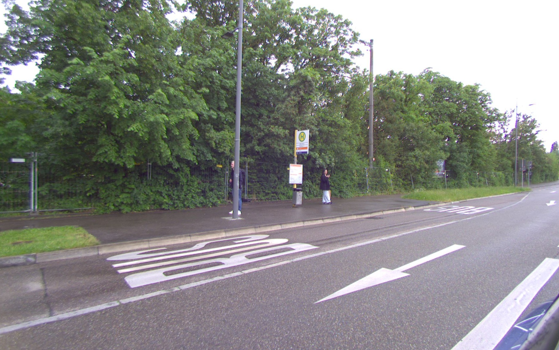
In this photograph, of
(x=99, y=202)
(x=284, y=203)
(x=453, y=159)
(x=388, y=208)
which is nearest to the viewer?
(x=99, y=202)

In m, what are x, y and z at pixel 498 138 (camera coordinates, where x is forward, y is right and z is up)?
(47.67, 34.24, 5.51)

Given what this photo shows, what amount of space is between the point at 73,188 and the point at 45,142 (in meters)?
1.96

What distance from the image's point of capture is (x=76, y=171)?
12864 mm

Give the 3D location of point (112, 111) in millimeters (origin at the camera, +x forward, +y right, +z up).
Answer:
(8750, -4793, 1748)

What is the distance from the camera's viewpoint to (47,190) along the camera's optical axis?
1013cm

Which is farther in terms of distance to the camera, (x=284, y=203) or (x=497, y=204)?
(x=497, y=204)

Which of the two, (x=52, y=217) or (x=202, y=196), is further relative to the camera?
(x=202, y=196)

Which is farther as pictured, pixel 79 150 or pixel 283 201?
pixel 283 201

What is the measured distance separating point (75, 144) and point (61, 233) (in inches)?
201

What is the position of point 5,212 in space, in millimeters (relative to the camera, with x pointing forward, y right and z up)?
(9398, -8448, -1097)

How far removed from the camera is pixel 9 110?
10.8 m

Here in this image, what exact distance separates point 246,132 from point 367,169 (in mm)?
10258

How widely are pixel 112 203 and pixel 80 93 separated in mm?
3756

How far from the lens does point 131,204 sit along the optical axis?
37.5 feet

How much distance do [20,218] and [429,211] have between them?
15655 mm

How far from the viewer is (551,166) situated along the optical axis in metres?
65.8

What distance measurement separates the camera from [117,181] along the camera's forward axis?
11.1 m

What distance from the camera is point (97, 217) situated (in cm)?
1070

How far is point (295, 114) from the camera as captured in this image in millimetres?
17437

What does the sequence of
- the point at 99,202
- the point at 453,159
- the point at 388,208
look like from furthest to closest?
the point at 453,159 > the point at 388,208 > the point at 99,202

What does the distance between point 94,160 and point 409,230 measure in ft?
33.3

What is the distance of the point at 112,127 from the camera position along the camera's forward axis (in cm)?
1022
